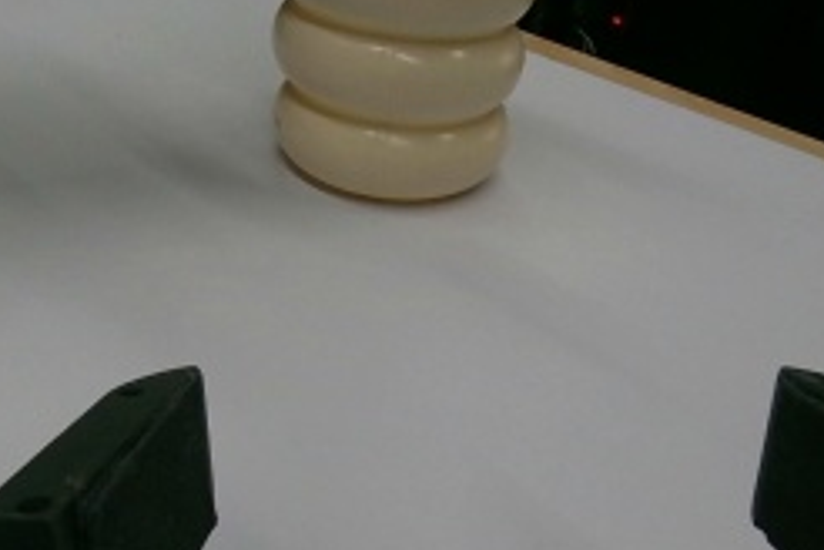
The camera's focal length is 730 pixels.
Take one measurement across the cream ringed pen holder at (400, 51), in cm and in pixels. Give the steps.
Physical span: about 9.2 cm
Edge pixels: (283, 90), (510, 90)
Span in the image = 510 - 283 = 227 px
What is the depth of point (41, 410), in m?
0.198
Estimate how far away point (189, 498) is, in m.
0.093
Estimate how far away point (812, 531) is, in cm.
9.2
